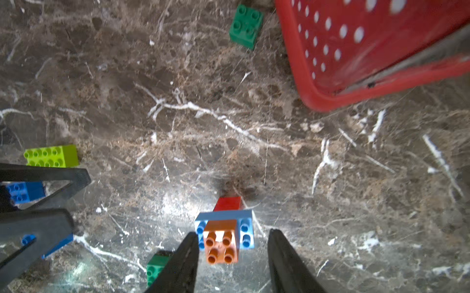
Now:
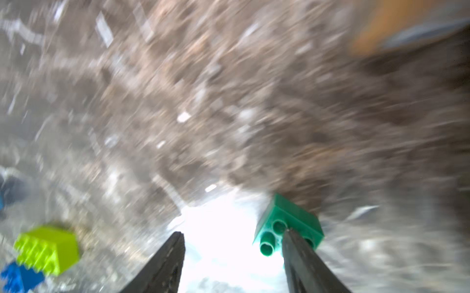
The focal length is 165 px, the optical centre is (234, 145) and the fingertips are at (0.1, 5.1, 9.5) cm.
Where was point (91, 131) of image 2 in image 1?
[86, 64]
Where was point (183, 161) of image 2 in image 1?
[154, 69]
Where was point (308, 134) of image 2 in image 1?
[218, 40]
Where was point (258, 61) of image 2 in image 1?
[191, 6]
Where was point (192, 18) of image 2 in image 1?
out of view
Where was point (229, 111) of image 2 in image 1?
[179, 34]
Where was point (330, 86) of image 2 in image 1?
[225, 15]
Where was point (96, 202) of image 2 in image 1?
[92, 114]
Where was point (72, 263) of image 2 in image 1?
[74, 164]
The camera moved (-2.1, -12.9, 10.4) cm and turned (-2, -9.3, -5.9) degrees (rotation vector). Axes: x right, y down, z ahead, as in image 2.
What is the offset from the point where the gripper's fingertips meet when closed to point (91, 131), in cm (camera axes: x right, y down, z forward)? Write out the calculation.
Same point in image 1: (86, 64)
Lens distortion: small
Without the rotation = (86, 64) rotated by (2, 9.3, 5.9) degrees = (134, 54)
Disparity in y = 54 - 131 = -77 px
Pixels from centre = 54 - 145 = -91 px
Depth = (focal length · move down - pixels from centre · move ahead) / disparity = (165 · (-12.9) - (-91) · 10.4) / (-77) = (-2128.5 - (-946.4)) / (-77) = -1182.1 / (-77) = 15.4 cm
Right of the camera = (x - centre x) · depth / focal length = (91 - 234) · 15.4 / 165 = -13.3 cm
Down from the camera = (y - centre y) · depth / focal length = (131 - 145) · 15.4 / 165 = -1.3 cm
From the fingertips = (right, down, depth) - fingertips = (-13.3, -1.3, 15.4) - (0.1, 5.1, 9.5) = (-13.4, -6.4, 5.9) cm
Between the fingers? no
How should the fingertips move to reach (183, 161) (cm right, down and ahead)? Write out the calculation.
Same point in image 1: (154, 69)
Lens distortion: small, but non-square pixels can throw off triangulation
Depth ≈ 13.6 cm
Right of the camera = (x - centre x) · depth / focal length = (183 - 234) · 13.6 / 165 = -4.2 cm
Down from the camera = (y - centre y) · depth / focal length = (161 - 145) · 13.6 / 165 = 1.3 cm
From the fingertips = (right, down, depth) - fingertips = (-4.2, 1.3, 13.6) - (0.1, 5.1, 9.5) = (-4.3, -3.8, 4.1) cm
Between the fingers? no
